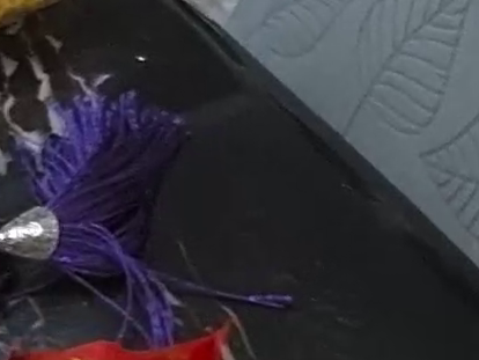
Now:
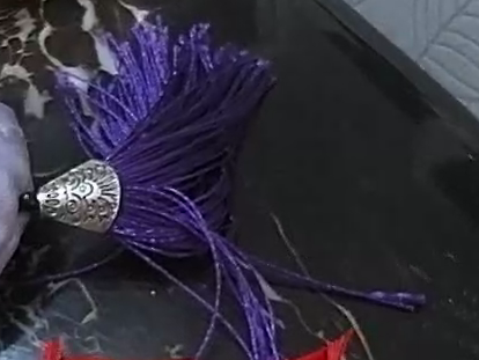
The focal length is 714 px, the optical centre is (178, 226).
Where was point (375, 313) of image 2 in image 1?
[253, 311]
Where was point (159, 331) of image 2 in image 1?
[88, 332]
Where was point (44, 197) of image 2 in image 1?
[1, 236]
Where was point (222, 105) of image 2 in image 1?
[143, 158]
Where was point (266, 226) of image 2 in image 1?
[173, 250]
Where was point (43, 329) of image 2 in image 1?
[3, 334]
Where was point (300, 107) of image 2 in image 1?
[208, 154]
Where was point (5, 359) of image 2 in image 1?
out of view
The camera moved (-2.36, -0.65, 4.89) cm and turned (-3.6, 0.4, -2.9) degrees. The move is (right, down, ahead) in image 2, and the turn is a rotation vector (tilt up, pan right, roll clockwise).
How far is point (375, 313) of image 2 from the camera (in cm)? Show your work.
Same point in image 1: (253, 311)
Lens distortion: too large to triangulate
Estimated depth ≈ 14.9 cm
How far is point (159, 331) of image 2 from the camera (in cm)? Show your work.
Same point in image 1: (88, 332)
Lens distortion: small
Without the rotation = (88, 332) rotated by (3.6, -0.4, 2.9) degrees = (80, 282)
Disparity in x = 80 - 159 = -79 px
Pixels from centre = 80 - 178 = -98 px
Depth = (focal length · move right - pixels from centre · move ahead) / disparity = (714 · (-2.36) - (-98) · 4.89) / (-79) = (-1685.04 - (-479.22)) / (-79) = -1205.82 / (-79) = 15.3 cm
